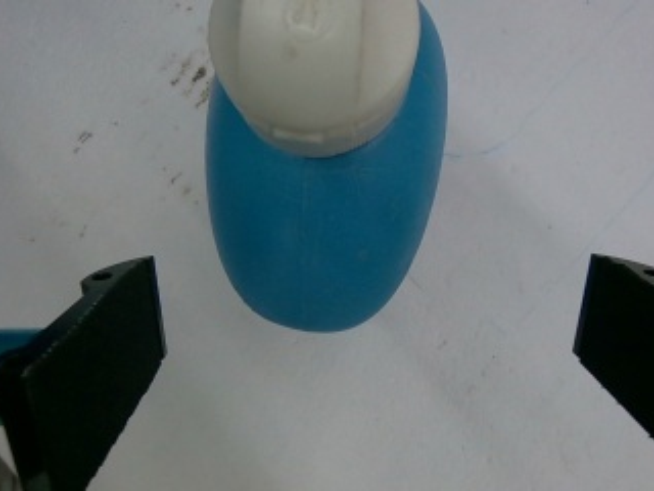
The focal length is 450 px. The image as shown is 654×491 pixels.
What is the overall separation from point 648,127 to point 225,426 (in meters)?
0.290

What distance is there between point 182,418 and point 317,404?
77 millimetres

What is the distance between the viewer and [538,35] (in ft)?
0.850

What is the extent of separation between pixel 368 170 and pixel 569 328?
0.681 feet

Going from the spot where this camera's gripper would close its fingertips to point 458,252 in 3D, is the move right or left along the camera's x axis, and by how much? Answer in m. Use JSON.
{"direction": "right", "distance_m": 0.066}

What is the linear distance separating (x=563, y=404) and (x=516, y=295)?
0.061 metres

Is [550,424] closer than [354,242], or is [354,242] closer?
[354,242]

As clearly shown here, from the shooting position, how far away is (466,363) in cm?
24.2

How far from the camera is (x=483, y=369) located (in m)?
0.241

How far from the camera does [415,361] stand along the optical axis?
244 millimetres

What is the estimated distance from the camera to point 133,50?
27.5cm

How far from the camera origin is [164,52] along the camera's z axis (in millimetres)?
273

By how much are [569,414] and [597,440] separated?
1.9 cm

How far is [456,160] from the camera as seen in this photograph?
255mm

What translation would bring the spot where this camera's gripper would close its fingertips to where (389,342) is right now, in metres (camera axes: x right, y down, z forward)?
(0.027, 0.047, 0.134)

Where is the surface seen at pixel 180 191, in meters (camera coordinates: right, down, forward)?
(-0.087, -0.032, 0.263)

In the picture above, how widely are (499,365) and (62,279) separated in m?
0.257

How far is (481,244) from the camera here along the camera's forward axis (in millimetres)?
249

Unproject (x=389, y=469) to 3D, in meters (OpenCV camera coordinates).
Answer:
(0.034, 0.121, 0.239)

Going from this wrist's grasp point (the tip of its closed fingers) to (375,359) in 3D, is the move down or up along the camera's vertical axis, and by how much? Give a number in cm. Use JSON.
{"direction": "down", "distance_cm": 5.6}

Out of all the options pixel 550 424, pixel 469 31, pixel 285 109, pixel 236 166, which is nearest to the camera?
pixel 285 109

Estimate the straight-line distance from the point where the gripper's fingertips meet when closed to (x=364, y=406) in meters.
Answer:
0.155

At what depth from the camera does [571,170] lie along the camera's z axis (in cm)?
25.0

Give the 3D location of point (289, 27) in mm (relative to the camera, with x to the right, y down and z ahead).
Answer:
(-5, -29, 59)

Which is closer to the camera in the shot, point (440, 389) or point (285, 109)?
point (285, 109)

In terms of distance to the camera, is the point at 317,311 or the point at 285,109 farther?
the point at 317,311

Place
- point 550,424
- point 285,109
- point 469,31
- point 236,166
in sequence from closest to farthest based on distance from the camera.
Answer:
point 285,109 < point 236,166 < point 550,424 < point 469,31
